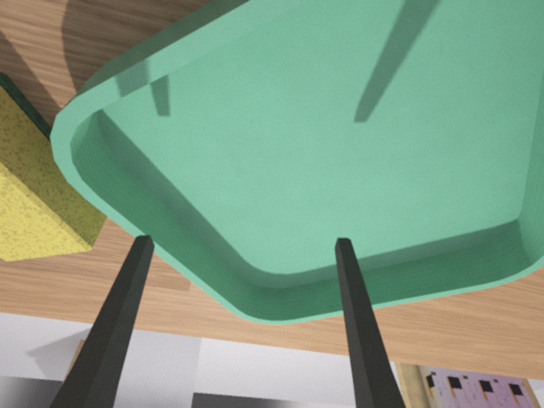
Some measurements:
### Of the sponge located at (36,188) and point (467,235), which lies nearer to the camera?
the sponge located at (36,188)

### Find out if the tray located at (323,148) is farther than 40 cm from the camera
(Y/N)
N

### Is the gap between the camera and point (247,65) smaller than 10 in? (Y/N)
Y

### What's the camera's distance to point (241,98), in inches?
5.6 in

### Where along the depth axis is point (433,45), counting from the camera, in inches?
4.9 in

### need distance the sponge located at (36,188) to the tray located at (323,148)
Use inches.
5.4 in

